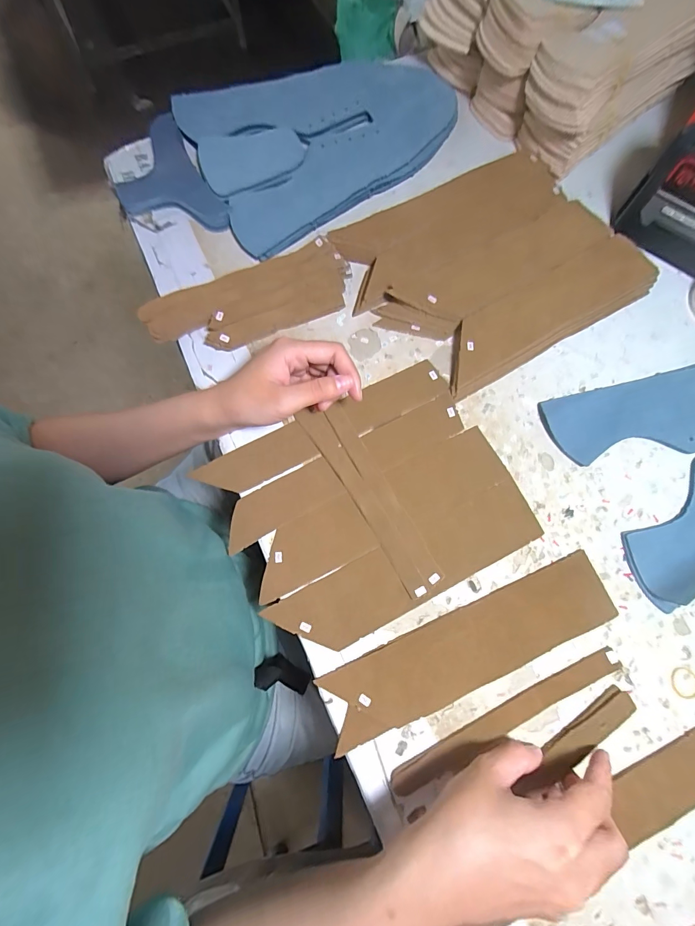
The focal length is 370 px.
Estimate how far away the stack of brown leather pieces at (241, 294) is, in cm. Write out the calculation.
Opposite edges: (152, 337), (346, 265)
True span: about 19.7 cm
Span in the image = sqrt((346 - 152)^2 + (337 - 265)^2) = 207 px
Depth = focal length * true span / span in the image = 370 * 19.7 / 207 = 35.2 cm
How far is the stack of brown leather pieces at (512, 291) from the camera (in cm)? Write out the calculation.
Opposite edges: (330, 234), (655, 278)
True span: about 32.3 cm
Span in the image = sqrt((655 - 330)^2 + (278 - 234)^2) = 328 px
Depth = focal length * true span / span in the image = 370 * 32.3 / 328 = 36.4 cm
